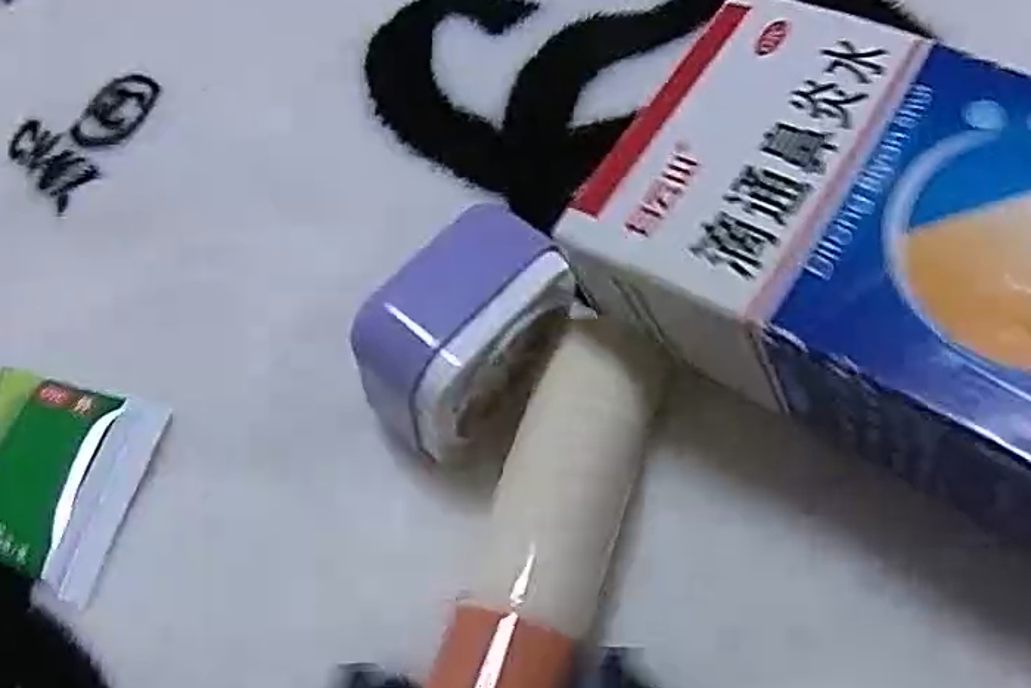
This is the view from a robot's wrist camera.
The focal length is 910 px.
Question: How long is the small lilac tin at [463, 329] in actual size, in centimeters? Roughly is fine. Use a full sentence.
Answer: Physically, the small lilac tin at [463, 329] is about 3 centimeters in length.

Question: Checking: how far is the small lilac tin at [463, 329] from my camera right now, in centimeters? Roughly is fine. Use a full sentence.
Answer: The distance from the camera to the small lilac tin at [463, 329] is 12 centimeters.

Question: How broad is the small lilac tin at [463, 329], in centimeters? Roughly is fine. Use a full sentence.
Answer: A grasp on the small lilac tin at [463, 329] requires a jaw opening of about 2 centimeters.

